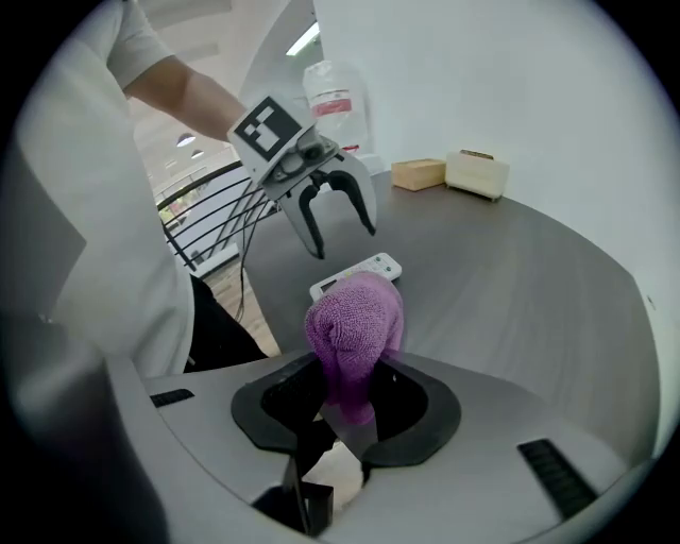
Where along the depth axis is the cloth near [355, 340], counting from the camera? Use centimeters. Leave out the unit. 7.6
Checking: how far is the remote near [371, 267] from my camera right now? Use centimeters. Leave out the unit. 23.5
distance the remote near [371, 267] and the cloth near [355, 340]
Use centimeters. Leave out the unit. 16.6
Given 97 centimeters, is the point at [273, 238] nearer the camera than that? yes
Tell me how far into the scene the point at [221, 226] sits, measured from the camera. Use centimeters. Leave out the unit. 192.6
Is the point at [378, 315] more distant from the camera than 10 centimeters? no
